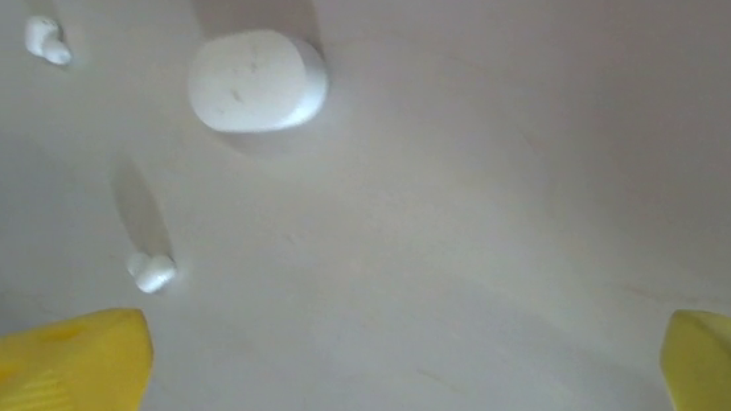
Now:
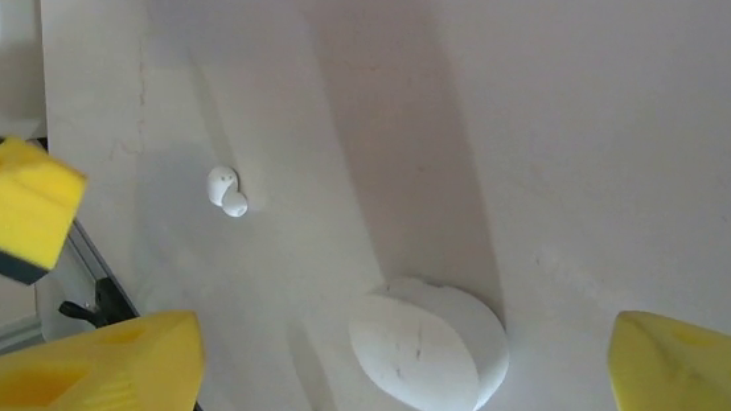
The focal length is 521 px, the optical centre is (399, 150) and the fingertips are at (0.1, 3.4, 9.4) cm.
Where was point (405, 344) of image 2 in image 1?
[241, 65]
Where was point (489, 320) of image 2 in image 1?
[311, 50]
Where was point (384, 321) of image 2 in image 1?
[220, 56]
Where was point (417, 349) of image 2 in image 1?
[252, 63]
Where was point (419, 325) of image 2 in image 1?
[253, 42]
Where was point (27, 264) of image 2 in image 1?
out of view
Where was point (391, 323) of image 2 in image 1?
[227, 53]
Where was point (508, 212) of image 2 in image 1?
out of view
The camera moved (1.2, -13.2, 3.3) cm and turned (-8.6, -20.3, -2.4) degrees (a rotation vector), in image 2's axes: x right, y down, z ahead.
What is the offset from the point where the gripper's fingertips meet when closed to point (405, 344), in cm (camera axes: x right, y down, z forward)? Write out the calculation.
Same point in image 1: (241, 65)
Lens distortion: small
Corrected for the turn = (241, 65) rotated by (8.6, 20.3, 2.4) degrees = (434, -16)
Shift in y = -16 - 344 = -360 px
Pixels from centre = -16 - 150 = -166 px
Depth = (focal length * move down - pixels from centre * move ahead) / shift = (521 * (-13.2) - (-166) * 3.3) / (-360) = (-6877.2 - (-547.8)) / (-360) = -6329.4 / (-360) = 17.6 cm
Right of the camera = (x - centre x) * depth / focal length = (405 - 399) * 17.6 / 521 = 0.2 cm
Down from the camera = (y - centre y) * depth / focal length = (344 - 150) * 17.6 / 521 = 6.6 cm
Offset = (right, down, depth) - fingertips = (0.2, 6.6, 17.6) - (0.1, 3.4, 9.4) = (0.1, 3.2, 8.2) cm
Between the fingers? no
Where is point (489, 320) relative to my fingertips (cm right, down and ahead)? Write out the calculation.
Same point in image 1: (311, 50)
Lens distortion: small
Corrected for the turn = (311, 50) rotated by (8.6, 20.3, 2.4) degrees = (504, -35)
Shift in y = -35 - 320 = -355 px
Pixels from centre = -35 - 150 = -185 px
Depth = (focal length * move down - pixels from centre * move ahead) / shift = (521 * (-13.2) - (-185) * 3.3) / (-355) = (-6877.2 - (-610.5)) / (-355) = -6266.7 / (-355) = 17.7 cm
Right of the camera = (x - centre x) * depth / focal length = (489 - 399) * 17.7 / 521 = 3.1 cm
Down from the camera = (y - centre y) * depth / focal length = (320 - 150) * 17.7 / 521 = 5.8 cm
Offset = (right, down, depth) - fingertips = (3.1, 5.8, 17.7) - (0.1, 3.4, 9.4) = (3.0, 2.4, 8.3) cm
Between the fingers? no
